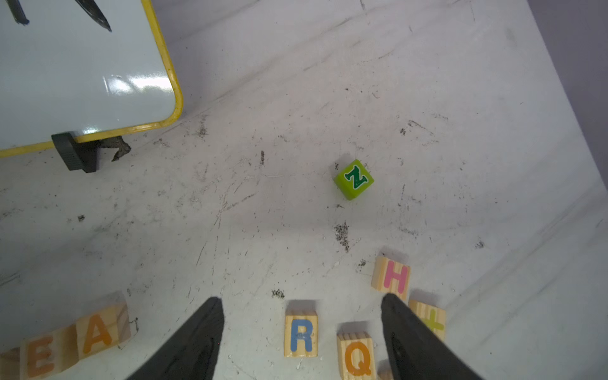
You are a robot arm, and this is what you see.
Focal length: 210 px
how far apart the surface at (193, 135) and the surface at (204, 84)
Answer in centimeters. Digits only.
6.2

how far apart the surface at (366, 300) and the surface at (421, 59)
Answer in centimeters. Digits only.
29.7

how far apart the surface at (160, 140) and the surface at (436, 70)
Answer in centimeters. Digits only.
35.8

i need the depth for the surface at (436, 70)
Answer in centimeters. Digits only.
29.1

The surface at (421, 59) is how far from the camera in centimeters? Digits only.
29.3

